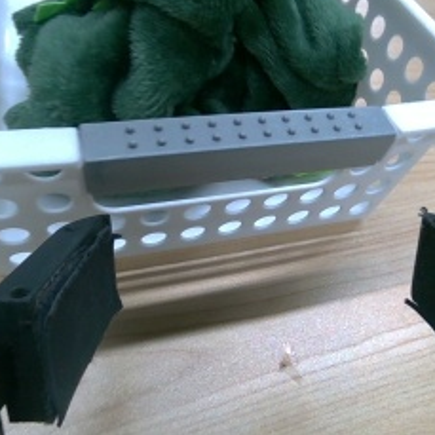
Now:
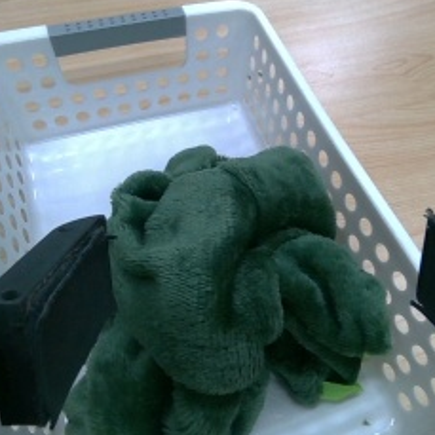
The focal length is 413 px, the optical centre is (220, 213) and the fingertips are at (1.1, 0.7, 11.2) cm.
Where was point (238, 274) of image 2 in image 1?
out of view
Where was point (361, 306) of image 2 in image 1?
[337, 18]
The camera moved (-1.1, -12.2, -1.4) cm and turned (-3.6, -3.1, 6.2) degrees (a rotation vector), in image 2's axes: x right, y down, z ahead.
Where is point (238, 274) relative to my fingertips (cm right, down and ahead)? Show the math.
In image 1: out of view, so can't triangulate
Depth by eye ≈ 13.8 cm
Right of the camera = (x - centre x) * depth / focal length = (238 - 220) * 13.8 / 413 = 0.6 cm
Down from the camera = (y - centre y) * depth / focal length = (274 - 213) * 13.8 / 413 = 2.0 cm
Offset = (right, down, depth) - fingertips = (0.6, 2.0, 13.8) - (1.1, 0.7, 11.2) = (-0.5, 1.3, 2.6) cm
Would the fingertips close on that exact spot? no
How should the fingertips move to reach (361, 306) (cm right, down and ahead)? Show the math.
In image 1: (337, 18)
Lens distortion: small
Corrected for the turn = (337, 18) rotated by (3.6, 3.1, -6.2) degrees = (341, -32)
Disparity in y = -32 - 306 = -338 px
Pixels from centre = -32 - 213 = -245 px
Depth = (focal length * move down - pixels from centre * move ahead) / disparity = (413 * (-12.2) - (-245) * (-1.4)) / (-338) = (-5038.6 - 343) / (-338) = -5381.6 / (-338) = 15.9 cm
Right of the camera = (x - centre x) * depth / focal length = (361 - 220) * 15.9 / 413 = 5.4 cm
Down from the camera = (y - centre y) * depth / focal length = (306 - 213) * 15.9 / 413 = 3.6 cm
Offset = (right, down, depth) - fingertips = (5.4, 3.6, 15.9) - (1.1, 0.7, 11.2) = (4.3, 2.9, 4.7) cm
Would the fingertips close on that exact spot? no
